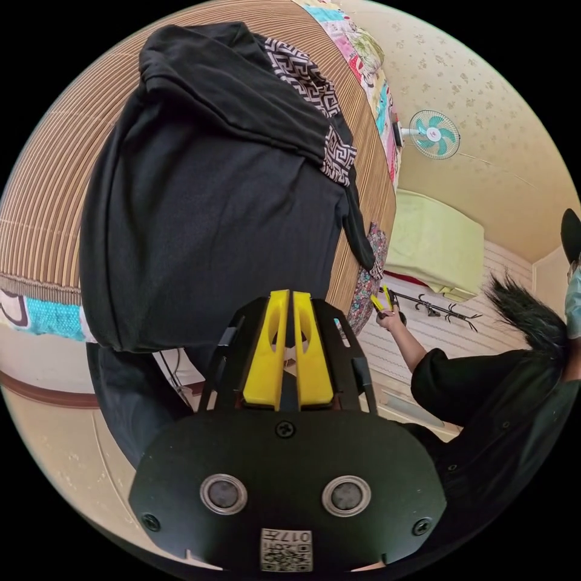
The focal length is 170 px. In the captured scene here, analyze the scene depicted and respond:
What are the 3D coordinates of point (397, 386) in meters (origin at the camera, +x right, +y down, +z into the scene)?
(1.352, 1.163, 1.776)

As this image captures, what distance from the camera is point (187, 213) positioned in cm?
12.7

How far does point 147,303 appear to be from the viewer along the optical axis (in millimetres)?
116

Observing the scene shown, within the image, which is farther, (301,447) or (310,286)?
(310,286)

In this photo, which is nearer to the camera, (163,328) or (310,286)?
(163,328)

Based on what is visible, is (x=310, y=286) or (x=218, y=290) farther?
(x=310, y=286)

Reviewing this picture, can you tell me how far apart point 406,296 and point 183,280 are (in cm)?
221.8

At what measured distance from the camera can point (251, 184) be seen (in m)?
0.170

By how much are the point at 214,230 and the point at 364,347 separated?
234.0 cm

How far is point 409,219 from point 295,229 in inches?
78.12

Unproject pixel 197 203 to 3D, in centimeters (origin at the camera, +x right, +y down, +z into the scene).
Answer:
(-9.0, -8.7, 13.2)

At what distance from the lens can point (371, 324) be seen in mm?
2089

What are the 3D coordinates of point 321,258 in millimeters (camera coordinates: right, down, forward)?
(59, -78, 349)

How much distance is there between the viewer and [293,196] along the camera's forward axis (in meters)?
0.230

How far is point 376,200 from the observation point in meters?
0.595

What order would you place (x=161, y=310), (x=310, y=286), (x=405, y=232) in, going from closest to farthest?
(x=161, y=310)
(x=310, y=286)
(x=405, y=232)

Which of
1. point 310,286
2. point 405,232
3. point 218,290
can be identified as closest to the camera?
point 218,290

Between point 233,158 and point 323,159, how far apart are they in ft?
0.594

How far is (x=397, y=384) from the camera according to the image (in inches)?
70.53

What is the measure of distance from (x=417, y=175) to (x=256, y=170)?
2.011m

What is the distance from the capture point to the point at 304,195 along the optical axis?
0.250 m

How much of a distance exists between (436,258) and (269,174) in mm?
1979

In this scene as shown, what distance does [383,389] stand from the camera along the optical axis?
1.803 meters
